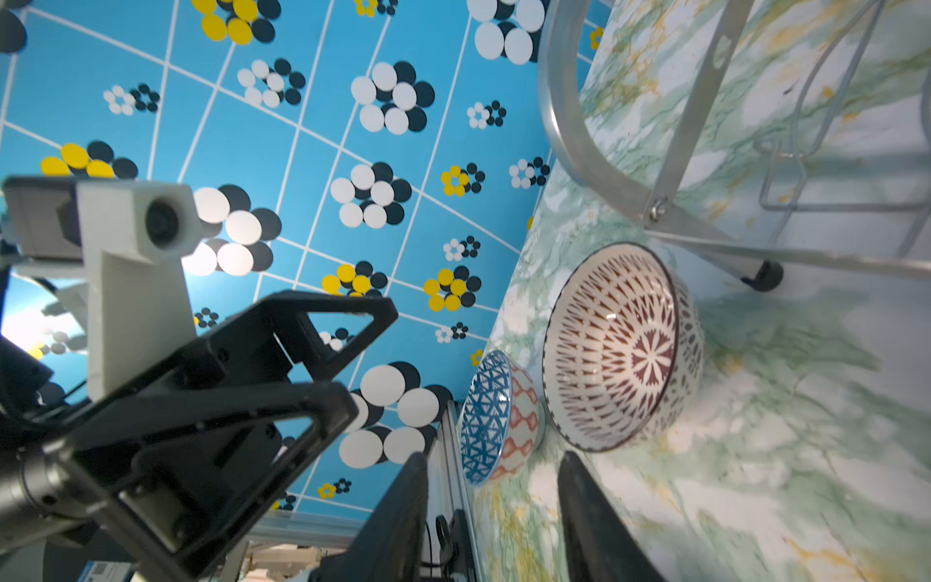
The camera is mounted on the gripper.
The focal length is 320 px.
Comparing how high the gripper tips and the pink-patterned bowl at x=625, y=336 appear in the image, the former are lower.
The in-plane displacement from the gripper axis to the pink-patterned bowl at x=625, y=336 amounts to 3.8 inches right and 1.7 inches down.
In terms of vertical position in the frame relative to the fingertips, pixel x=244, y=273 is further up.
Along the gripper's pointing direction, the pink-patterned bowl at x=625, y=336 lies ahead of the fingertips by 5.0 inches.
